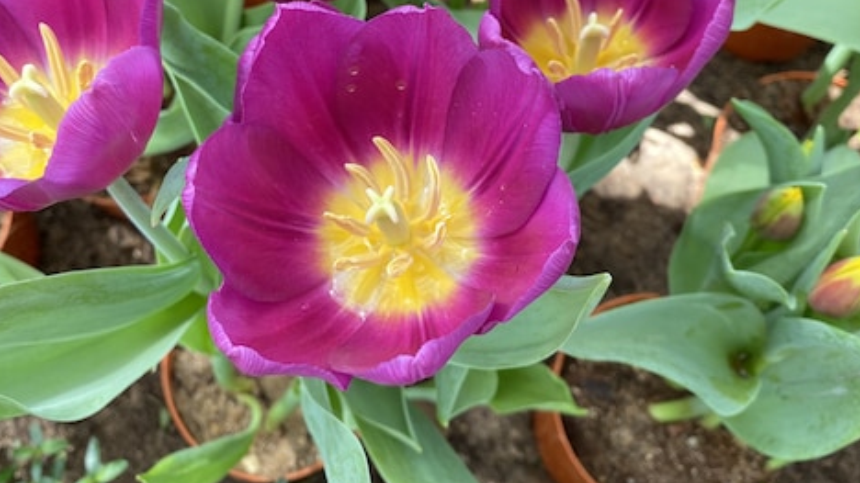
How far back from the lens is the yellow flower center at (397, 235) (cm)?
Looks like 35.8 centimeters.
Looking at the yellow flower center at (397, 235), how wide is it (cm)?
Something like 3.4 centimeters.
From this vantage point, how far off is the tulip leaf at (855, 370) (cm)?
Somewhere near 41.4 centimeters.
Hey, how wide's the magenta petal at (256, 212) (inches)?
The magenta petal at (256, 212): about 1.5 inches.
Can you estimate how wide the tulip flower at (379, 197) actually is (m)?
Looks like 0.088 meters.
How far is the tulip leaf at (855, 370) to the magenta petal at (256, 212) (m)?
Around 0.164 meters.
